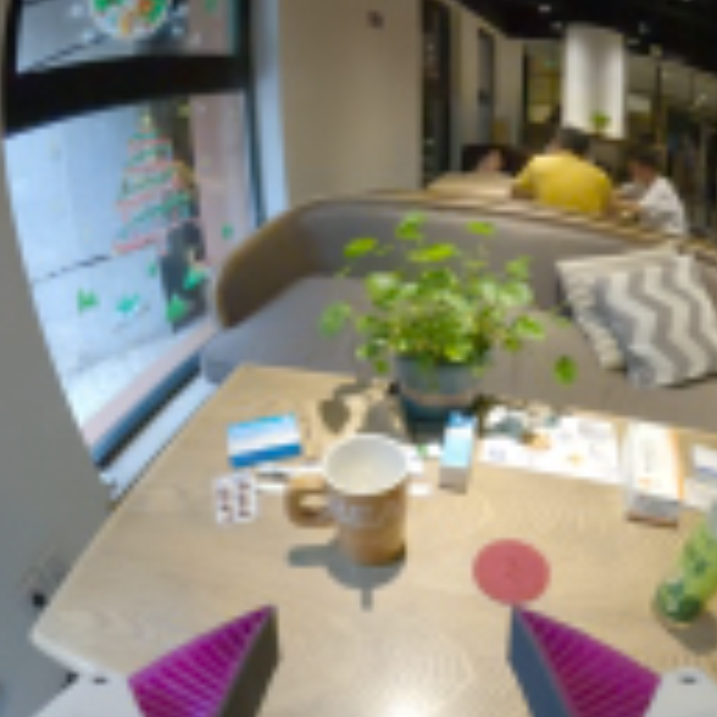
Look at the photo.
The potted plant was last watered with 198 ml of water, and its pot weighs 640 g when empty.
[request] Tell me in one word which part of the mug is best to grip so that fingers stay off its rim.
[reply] handle
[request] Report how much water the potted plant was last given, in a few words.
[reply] 198 ml
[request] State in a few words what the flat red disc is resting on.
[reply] the wooden table
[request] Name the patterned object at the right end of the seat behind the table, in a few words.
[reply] a zigzag-patterned cushion
[request] Order the spot at pixel column 213, row 52 and the point at column 714, row 553 by distance to the camera: which is closest? Return JSON.
[reply] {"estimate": "point at column 714, row 553"}
